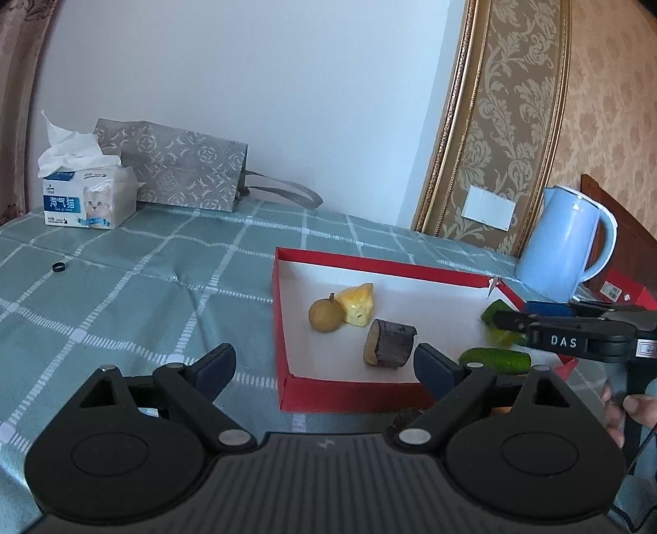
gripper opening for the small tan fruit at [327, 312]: 3 centimeters.
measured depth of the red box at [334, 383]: 17 centimeters.
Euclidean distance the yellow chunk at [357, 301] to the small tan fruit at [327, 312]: 3 centimeters.
